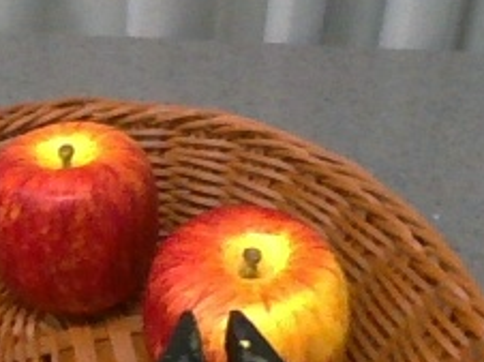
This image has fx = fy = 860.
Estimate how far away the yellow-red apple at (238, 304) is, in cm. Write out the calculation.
True span ≈ 6.6 cm
Edge pixels: (144, 315), (346, 293)
Apparent span = √((346 − 144)² + (315 − 293)²) = 203 px
Depth = focal length × true span / apparent span = 860 × 6.6 / 203 = 28.0 cm
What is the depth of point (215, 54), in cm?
60.6
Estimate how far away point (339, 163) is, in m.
0.348
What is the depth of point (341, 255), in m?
0.332
